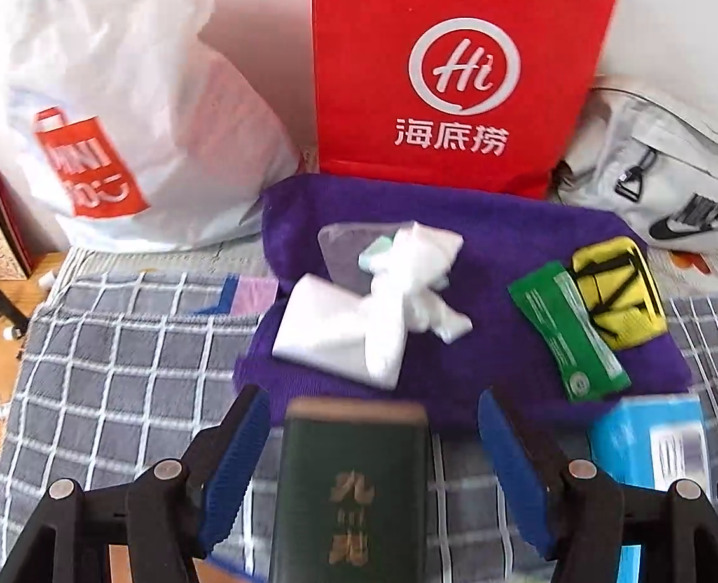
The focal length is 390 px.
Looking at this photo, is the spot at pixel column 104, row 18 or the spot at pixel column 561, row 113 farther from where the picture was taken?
The spot at pixel column 561, row 113 is farther.
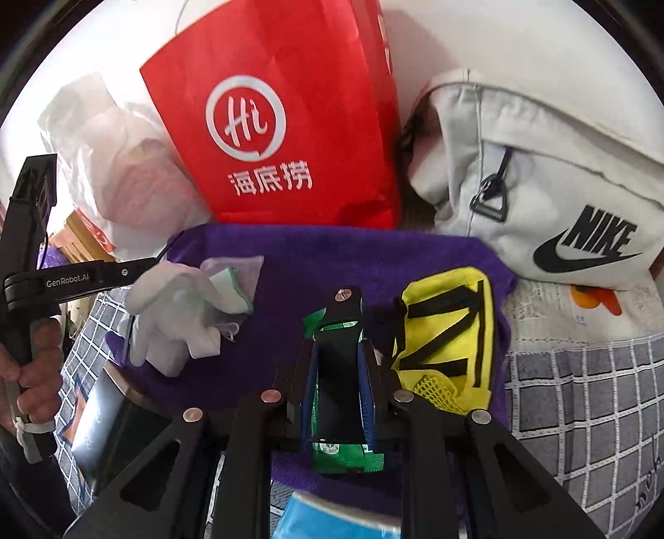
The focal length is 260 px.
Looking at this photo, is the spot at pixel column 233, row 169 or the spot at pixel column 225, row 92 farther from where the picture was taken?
The spot at pixel column 233, row 169 is farther.
